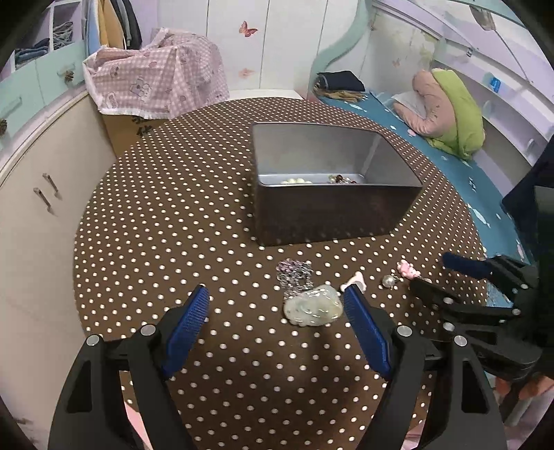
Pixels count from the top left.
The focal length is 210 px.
<question>Check if pixel x=343, y=263 is closer to camera than the metal tin seen at x=332, y=208.</question>
<answer>Nope.</answer>
<question>Check if the cardboard box seen at x=139, y=126 is closer to camera than the pink checked cloth seen at x=156, y=80.</question>
<answer>Nope.</answer>
<question>Check if pixel x=348, y=291 is closer to camera than pixel x=435, y=200.</question>
<answer>Yep.</answer>
<question>Check if pixel x=168, y=168 is closer to camera than pixel x=256, y=134.</question>
<answer>Nope.</answer>
<question>Estimate the camera's range to pixel x=187, y=239. Round it.</question>
<answer>~18 cm.</answer>
<question>Along the viewing direction, how far away is pixel x=185, y=260? Round it.</question>
<answer>~17 cm.</answer>
<question>Checking: how far is the cardboard box seen at x=139, y=126 from the pink checked cloth seen at x=156, y=80? Round it.</question>
<answer>~27 cm.</answer>
